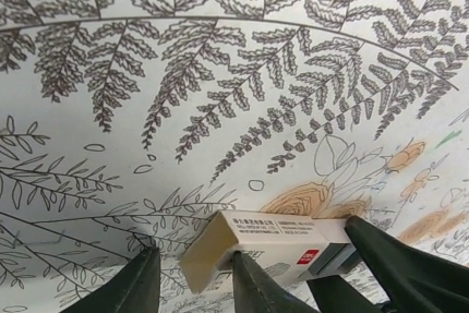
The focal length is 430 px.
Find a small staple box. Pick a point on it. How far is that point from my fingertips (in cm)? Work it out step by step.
Where the fingertips would meet: at (195, 260), depth ≈ 14.9 cm
Small staple box: at (285, 242), depth ≈ 15.8 cm
Forward = object depth - fingertip depth = 15.8 - 14.9 = 0.9 cm
Right of the fingertips ≈ 3.3 cm
Down from the fingertips ≈ -0.6 cm
Straight-line distance = √(forward² + right² + down²) = √(0.9² + 3.3² + (-0.6)²) = 3.5 cm
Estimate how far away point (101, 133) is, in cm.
9.8
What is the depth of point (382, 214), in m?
0.22
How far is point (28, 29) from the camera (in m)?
0.07
